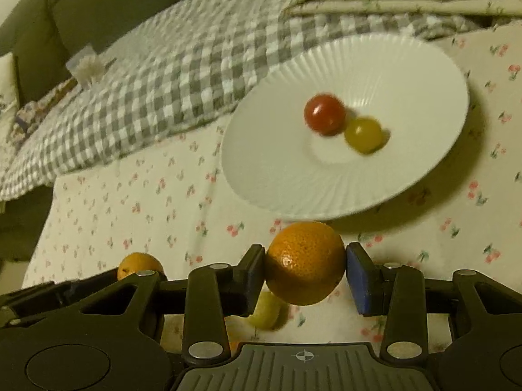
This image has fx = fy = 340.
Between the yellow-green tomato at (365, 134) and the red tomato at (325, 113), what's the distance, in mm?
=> approximately 44mm
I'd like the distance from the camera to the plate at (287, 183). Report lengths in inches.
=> approximately 10.4in
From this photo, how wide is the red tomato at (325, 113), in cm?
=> approximately 3.7cm
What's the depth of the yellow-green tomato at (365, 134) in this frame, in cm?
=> approximately 25.9cm
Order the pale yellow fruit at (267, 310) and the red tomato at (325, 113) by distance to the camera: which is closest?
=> the pale yellow fruit
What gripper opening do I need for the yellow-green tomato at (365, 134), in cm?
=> approximately 3.4cm
